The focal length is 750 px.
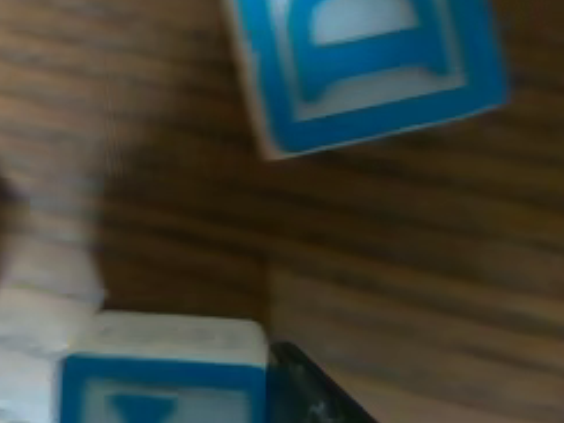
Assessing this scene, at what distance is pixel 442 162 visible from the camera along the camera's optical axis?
135 millimetres

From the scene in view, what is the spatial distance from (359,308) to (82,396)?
52 mm

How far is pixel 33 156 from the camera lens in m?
0.129

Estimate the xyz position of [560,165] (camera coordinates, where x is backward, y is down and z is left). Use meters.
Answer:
(-0.136, -0.008, -0.044)

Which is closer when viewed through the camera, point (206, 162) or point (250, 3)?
point (250, 3)

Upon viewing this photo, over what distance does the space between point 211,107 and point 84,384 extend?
0.053 metres

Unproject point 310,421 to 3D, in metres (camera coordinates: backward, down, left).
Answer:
(-0.079, 0.021, -0.002)

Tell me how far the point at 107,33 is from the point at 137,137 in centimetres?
1.9

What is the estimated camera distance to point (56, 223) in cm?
13.0

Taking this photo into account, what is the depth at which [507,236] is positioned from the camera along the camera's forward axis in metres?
0.136

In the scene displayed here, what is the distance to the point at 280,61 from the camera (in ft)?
0.332

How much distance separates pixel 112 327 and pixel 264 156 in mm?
39

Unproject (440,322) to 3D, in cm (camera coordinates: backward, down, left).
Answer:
(-13.6, 1.8, -2.5)

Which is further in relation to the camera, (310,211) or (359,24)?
(310,211)

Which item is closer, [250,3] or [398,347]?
[250,3]

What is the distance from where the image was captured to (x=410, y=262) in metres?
0.135

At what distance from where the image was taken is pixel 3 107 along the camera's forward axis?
0.128m

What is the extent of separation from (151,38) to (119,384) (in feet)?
0.199

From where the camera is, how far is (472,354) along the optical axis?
137 millimetres

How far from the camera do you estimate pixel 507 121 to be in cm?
13.5

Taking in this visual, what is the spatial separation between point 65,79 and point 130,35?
0.55 inches
